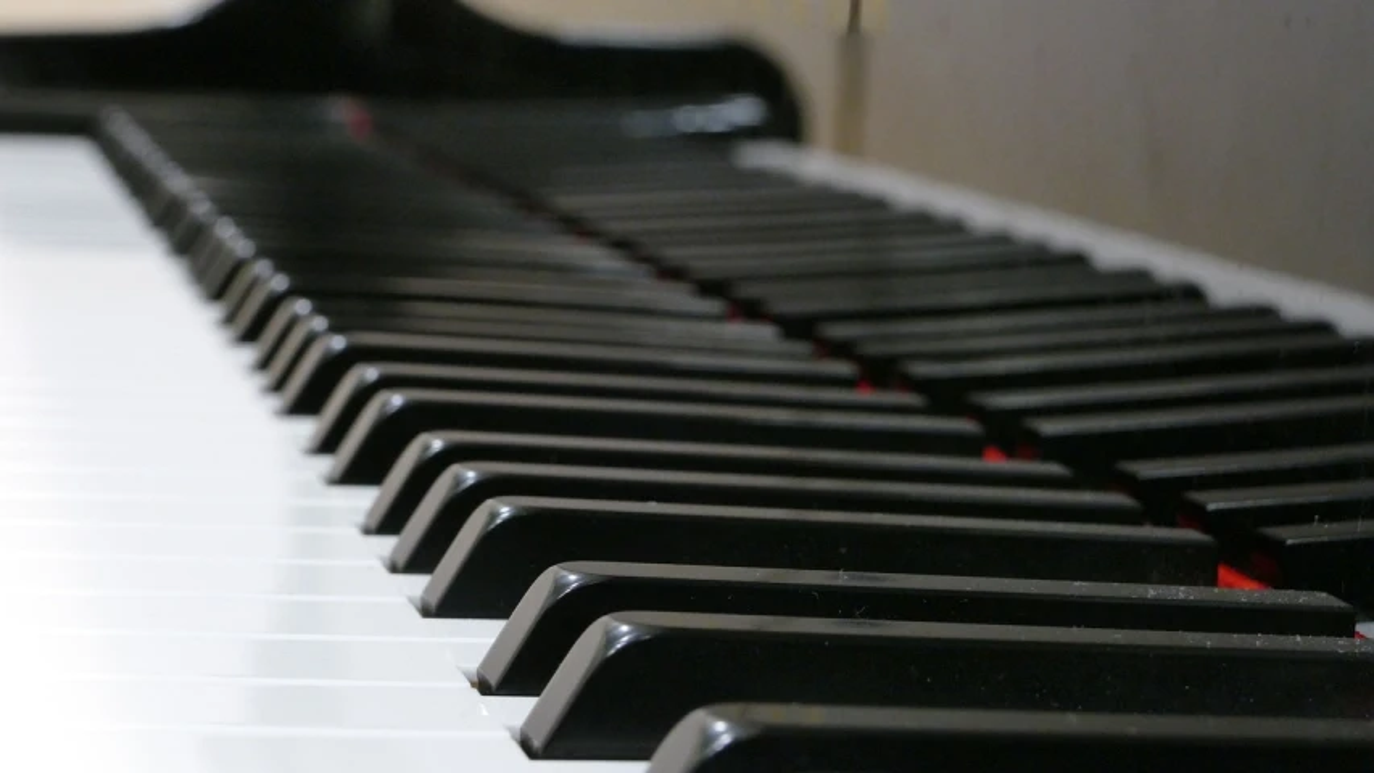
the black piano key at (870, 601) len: 9.2 cm
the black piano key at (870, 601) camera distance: 35.2 cm
